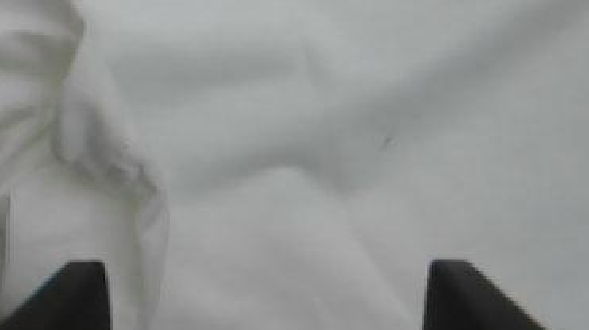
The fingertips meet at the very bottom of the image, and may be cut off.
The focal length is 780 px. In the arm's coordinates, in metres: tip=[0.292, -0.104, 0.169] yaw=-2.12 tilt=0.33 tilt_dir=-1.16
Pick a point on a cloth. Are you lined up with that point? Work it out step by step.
Cloth: at (253, 38)
Spot straight below the gripper: (209, 200)
Error right in the picture ≈ 0.013 m
Error up in the picture ≈ 0.042 m
Picture right, in the arm's axes = (cos(yaw), sin(yaw)) = (cos(-2.12), sin(-2.12)) = (-0.522, -0.853)
Picture up, in the arm's axes = (-sin(yaw), cos(yaw)) = (0.853, -0.522)
Move = error right × picture right + error up × picture up = 0.013 × (-0.522, -0.853) + 0.042 × (0.853, -0.522) = (0.029, -0.033) m
New position = tip + move = (0.292, -0.104) + (0.029, -0.033) = (0.321, -0.137) m
Length of the move = √(0.029² + (-0.033)²) = 0.044 m
Lined up (within 0.02 m)? 0.044 ≥ 0.02, so no
